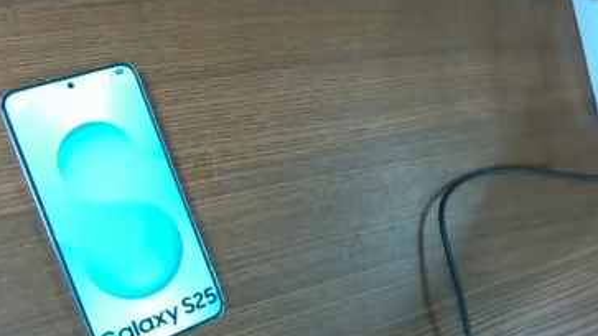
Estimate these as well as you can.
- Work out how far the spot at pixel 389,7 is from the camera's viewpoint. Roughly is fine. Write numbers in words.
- three hundred seventy-six millimetres
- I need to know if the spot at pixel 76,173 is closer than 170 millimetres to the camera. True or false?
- false
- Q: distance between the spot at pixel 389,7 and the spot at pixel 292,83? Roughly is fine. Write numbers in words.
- ninety-seven millimetres
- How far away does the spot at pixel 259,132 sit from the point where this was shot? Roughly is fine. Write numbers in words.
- three hundred twenty millimetres
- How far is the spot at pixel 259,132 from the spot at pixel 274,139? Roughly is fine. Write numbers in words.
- ten millimetres
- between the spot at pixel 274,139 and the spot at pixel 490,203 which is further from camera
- the spot at pixel 490,203
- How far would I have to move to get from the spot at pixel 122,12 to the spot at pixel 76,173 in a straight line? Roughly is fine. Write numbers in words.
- ninety-five millimetres
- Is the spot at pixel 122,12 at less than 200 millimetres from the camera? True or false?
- false
